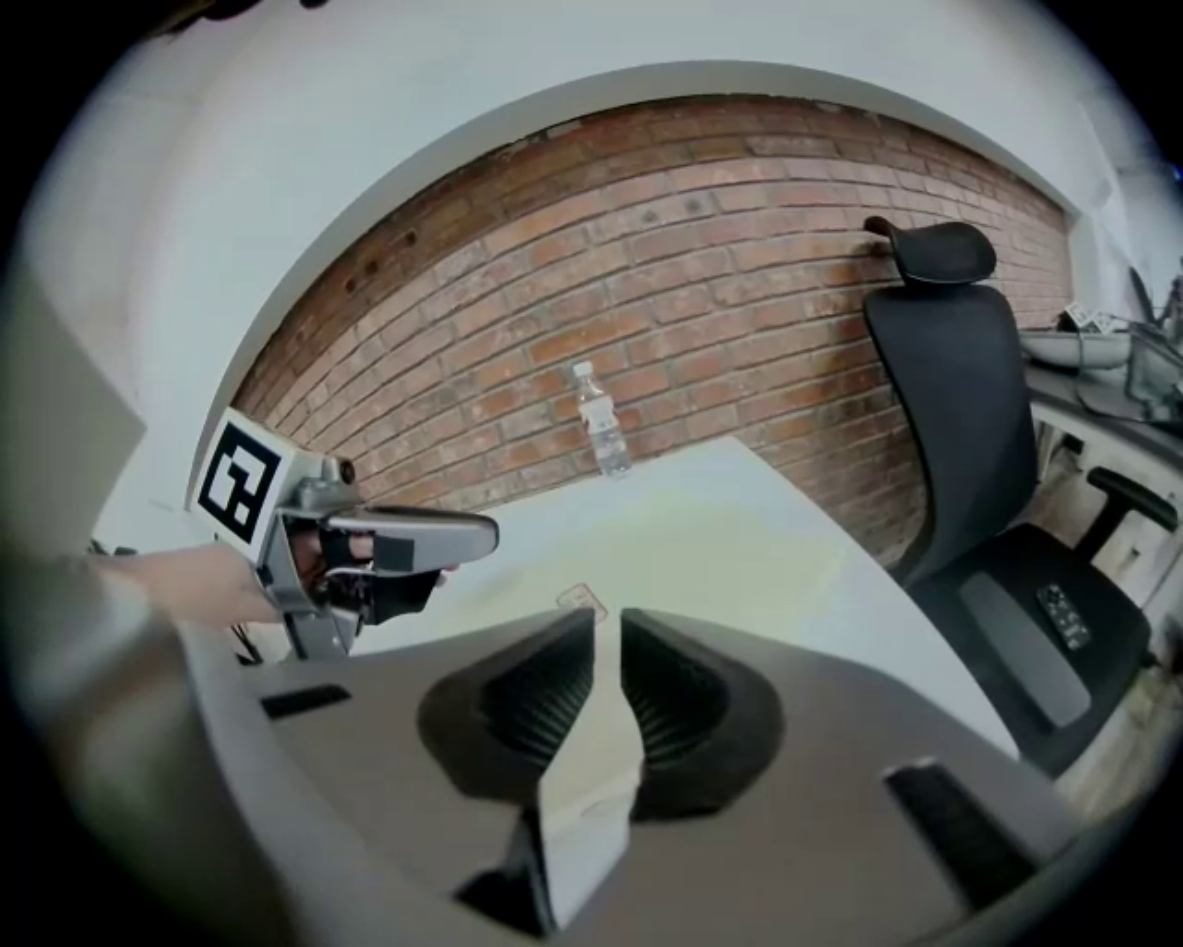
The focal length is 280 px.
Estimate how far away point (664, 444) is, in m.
0.563
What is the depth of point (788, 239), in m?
0.385
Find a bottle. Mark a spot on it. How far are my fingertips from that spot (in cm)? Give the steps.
Where the fingertips would meet: at (584, 602), depth ≈ 10.7 cm
Bottle: at (597, 409), depth ≈ 47.7 cm
Ahead = object depth − fingertip depth = 47.7 − 10.7 = 37.0 cm
Right of the fingertips ≈ 0.1 cm
Down from the fingertips ≈ -15.9 cm
Distance = √(ahead² + right² + down²) = √(37.0² + 0.1² + (-15.9)²) = 40.3 cm
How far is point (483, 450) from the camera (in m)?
0.584
